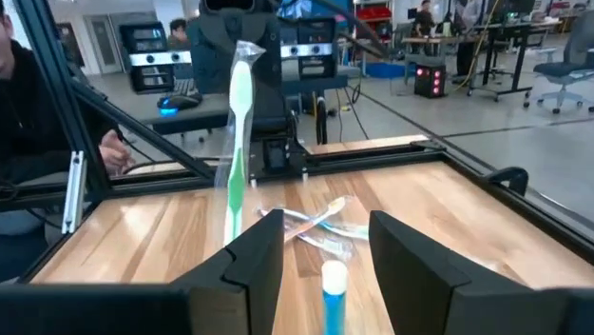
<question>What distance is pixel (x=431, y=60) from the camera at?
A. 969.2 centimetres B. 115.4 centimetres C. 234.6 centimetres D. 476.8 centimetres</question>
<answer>D. 476.8 centimetres</answer>
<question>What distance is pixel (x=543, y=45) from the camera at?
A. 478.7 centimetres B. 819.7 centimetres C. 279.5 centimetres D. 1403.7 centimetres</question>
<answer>A. 478.7 centimetres</answer>
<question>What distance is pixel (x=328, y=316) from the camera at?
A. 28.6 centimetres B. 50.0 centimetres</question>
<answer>A. 28.6 centimetres</answer>
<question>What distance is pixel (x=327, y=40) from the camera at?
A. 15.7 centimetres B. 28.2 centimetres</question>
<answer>B. 28.2 centimetres</answer>
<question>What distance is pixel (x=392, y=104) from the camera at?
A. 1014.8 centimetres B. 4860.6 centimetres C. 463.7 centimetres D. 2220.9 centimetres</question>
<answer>C. 463.7 centimetres</answer>
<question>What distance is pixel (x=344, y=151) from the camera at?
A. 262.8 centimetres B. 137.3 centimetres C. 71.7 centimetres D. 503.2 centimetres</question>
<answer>C. 71.7 centimetres</answer>
